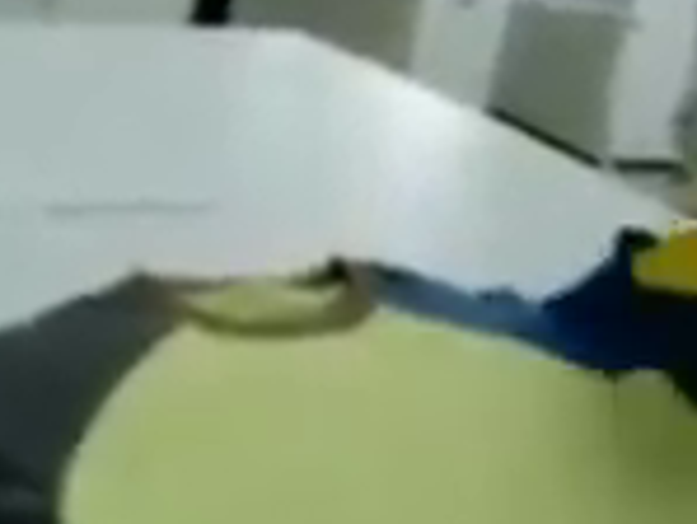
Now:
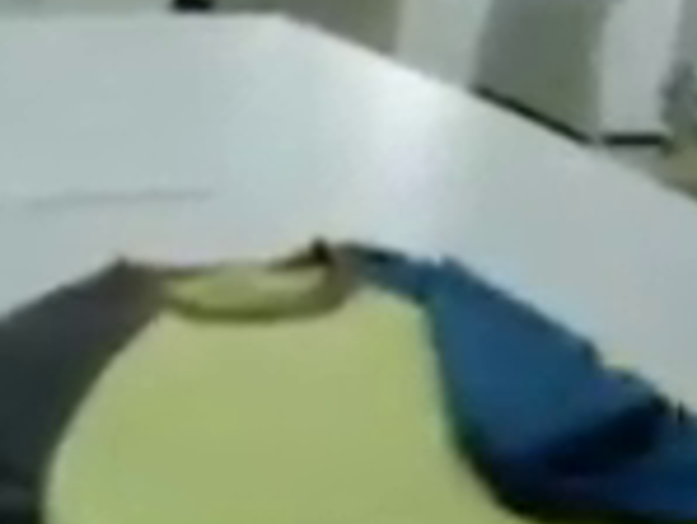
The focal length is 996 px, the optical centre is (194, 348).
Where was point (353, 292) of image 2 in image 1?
[371, 309]
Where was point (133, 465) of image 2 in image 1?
[147, 476]
